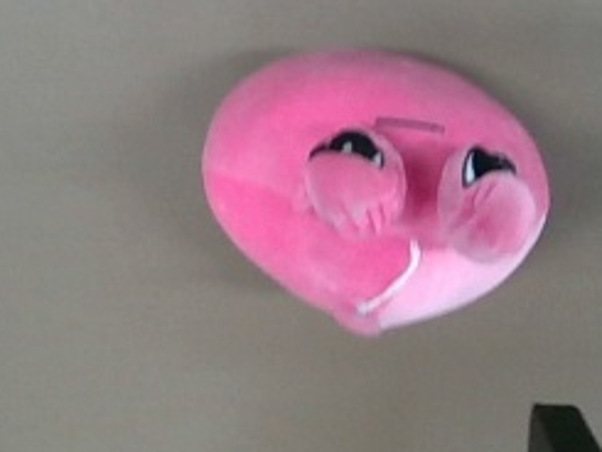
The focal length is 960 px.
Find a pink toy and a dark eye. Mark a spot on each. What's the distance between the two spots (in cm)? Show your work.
Pink toy: pixel (367, 175), depth: about 41.5 cm
Dark eye: pixel (482, 163), depth: about 43.9 cm
Gap across the image: about 5.5 cm
Depth gap = 43.9 - 41.5 = 2.4 cm
Distance = sqrt(gap across the image^2 + depth gap^2) = sqrt(5.5^2 + 2.4^2) = 6.0 cm
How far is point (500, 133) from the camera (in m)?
0.497
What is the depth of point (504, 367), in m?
0.639
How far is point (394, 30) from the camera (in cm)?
59.4
